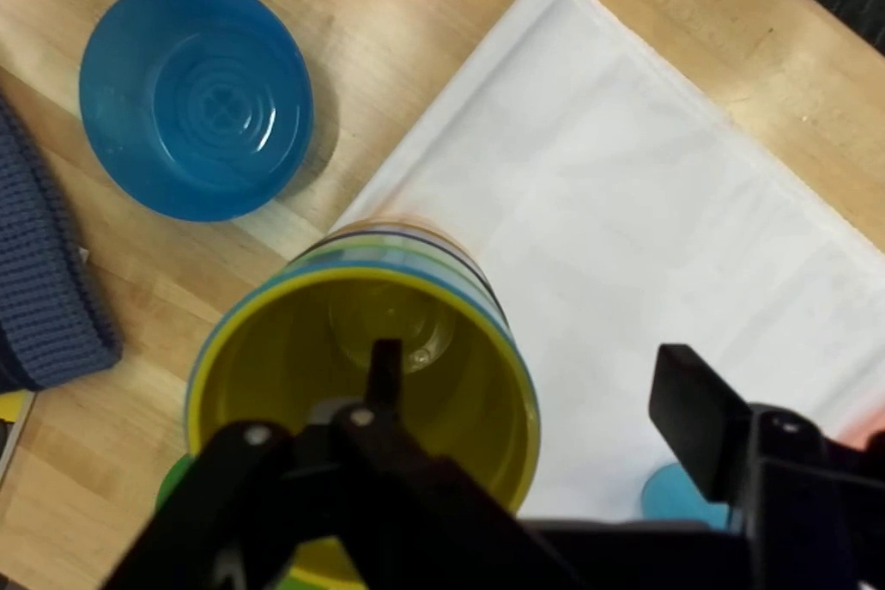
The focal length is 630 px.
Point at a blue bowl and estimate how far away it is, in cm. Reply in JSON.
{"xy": [197, 91], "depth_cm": 36.5}
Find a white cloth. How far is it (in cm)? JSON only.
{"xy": [650, 237], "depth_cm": 37.5}
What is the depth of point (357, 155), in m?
0.37
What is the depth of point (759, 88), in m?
0.35
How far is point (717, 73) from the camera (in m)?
0.35
